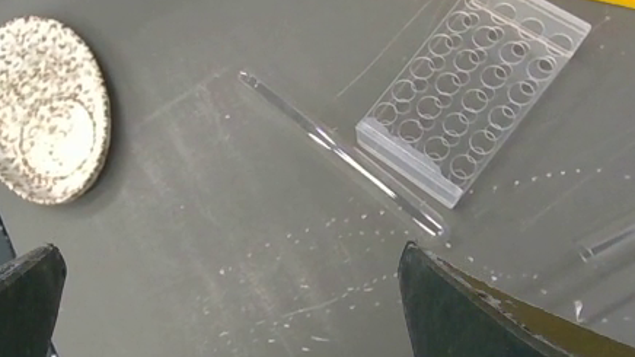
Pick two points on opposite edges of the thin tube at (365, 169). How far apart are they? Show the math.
Actual span ~ 18.2 cm
Edges: (244, 71), (446, 234)
Span in pixels = sqrt((446 - 244)**2 + (234 - 71)**2) = 260 px
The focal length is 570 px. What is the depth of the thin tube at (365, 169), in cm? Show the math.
Depth = focal length * actual span / span in pixels = 570 * 18.2 / 260 = 39.9 cm
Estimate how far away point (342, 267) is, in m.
0.374
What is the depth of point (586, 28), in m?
0.337
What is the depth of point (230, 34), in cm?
43.2
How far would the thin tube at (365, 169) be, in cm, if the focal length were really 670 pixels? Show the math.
Depth = focal length * actual span / span in pixels = 670 * 18.2 / 260 = 46.9 cm
